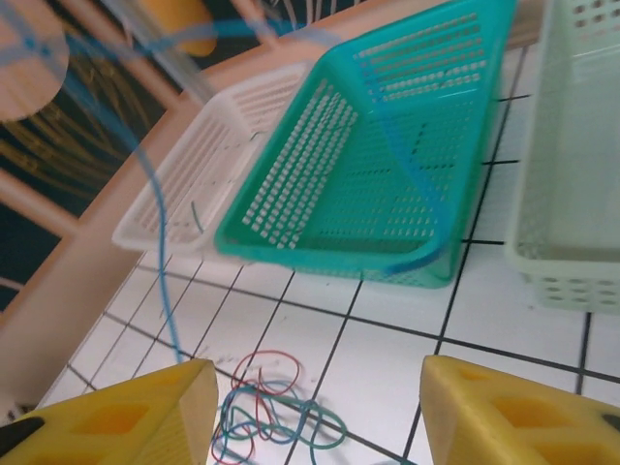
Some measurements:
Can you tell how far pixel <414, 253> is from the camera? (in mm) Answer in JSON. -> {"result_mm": 260}
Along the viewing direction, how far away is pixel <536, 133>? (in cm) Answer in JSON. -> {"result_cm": 30.1}
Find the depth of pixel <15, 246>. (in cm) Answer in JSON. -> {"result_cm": 66.0}
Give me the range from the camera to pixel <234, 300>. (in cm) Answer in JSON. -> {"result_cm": 50.5}
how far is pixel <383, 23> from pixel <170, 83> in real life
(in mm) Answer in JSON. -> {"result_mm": 505}
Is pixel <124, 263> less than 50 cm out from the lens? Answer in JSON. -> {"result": false}
